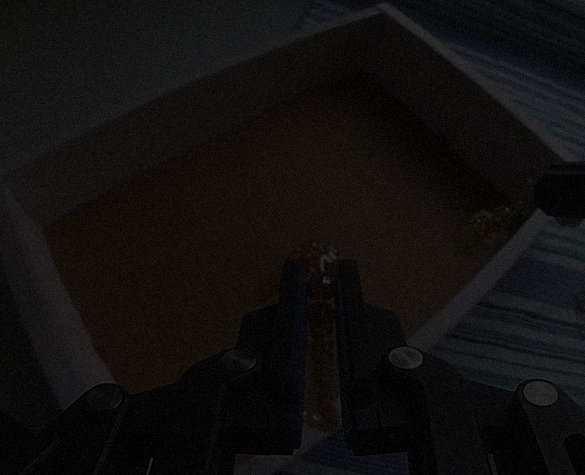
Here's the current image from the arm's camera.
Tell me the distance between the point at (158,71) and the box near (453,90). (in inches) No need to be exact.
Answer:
14 inches
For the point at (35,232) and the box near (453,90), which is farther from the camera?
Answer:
the box near (453,90)
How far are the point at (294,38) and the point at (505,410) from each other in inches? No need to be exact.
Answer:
17 inches
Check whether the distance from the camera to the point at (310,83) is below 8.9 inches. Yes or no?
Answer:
no
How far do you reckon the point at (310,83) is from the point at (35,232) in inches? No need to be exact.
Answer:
14 inches
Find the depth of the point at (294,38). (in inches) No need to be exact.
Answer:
16 inches
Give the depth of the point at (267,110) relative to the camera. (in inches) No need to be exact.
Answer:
19 inches
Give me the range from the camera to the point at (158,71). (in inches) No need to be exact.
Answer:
20 inches
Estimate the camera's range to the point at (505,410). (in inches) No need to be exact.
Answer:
3 inches
